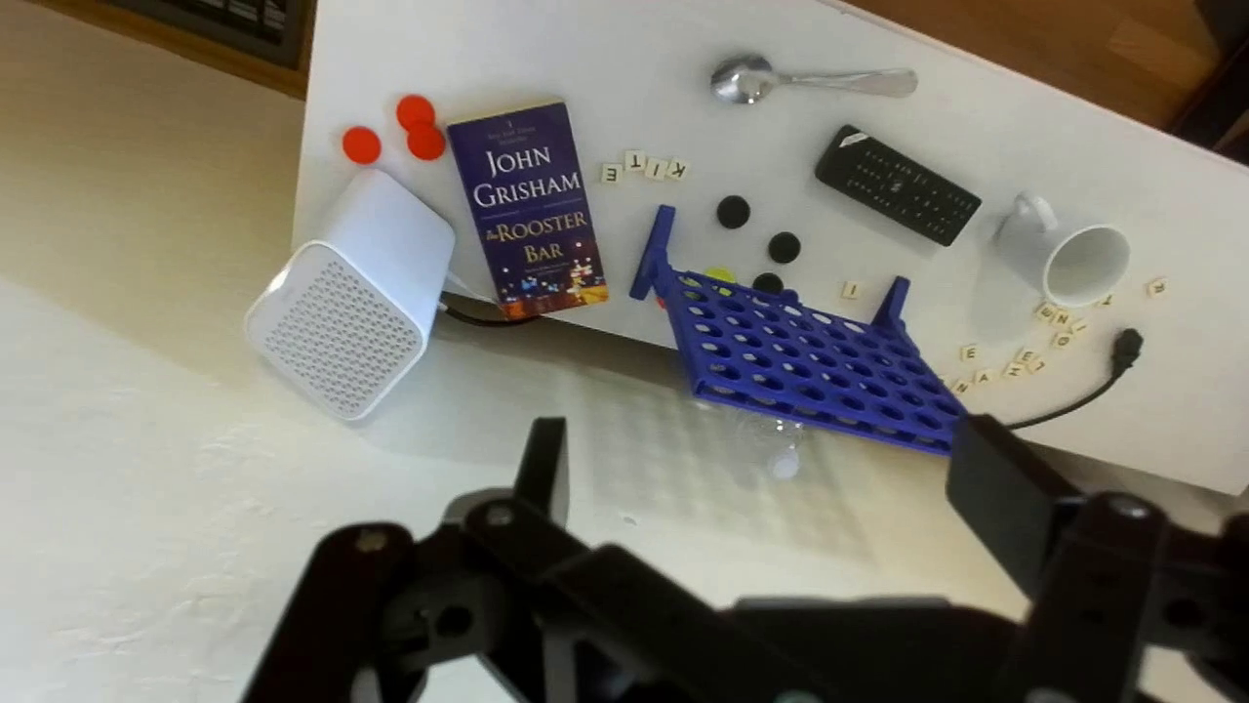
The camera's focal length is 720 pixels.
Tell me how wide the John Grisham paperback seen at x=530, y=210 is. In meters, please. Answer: 0.105
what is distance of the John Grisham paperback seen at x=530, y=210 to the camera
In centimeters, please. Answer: 65.2
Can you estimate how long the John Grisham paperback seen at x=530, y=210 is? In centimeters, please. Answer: 18.9
